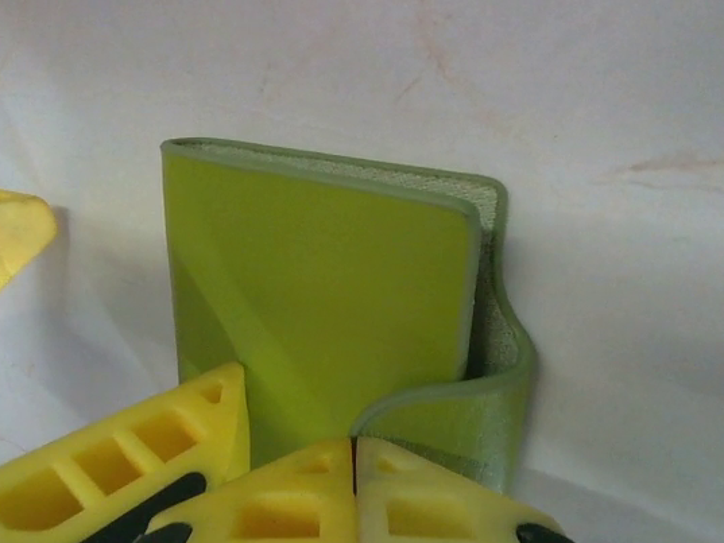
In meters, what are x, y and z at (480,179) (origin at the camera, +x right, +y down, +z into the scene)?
(0.020, -0.016, 0.092)

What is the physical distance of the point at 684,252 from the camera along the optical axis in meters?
0.080

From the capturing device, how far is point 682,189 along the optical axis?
0.255 feet

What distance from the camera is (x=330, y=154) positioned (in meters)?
0.109

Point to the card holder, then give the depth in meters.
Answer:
(324, 276), 0.101 meters

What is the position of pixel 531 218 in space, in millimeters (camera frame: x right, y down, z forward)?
(29, -9, 91)

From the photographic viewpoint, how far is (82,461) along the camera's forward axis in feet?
0.287

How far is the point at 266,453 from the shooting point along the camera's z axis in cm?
12.4

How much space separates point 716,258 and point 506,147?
1.39 inches

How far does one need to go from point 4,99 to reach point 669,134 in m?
0.195

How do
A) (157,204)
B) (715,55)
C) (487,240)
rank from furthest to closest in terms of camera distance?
1. (157,204)
2. (487,240)
3. (715,55)

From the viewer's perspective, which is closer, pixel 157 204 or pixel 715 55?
pixel 715 55

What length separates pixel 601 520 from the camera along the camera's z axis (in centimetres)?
9.9

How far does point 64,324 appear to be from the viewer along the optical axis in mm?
194

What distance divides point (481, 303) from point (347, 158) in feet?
0.128

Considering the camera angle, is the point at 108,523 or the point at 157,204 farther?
the point at 157,204

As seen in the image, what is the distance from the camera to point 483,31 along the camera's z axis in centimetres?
8.7

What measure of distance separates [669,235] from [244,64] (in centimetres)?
8.9
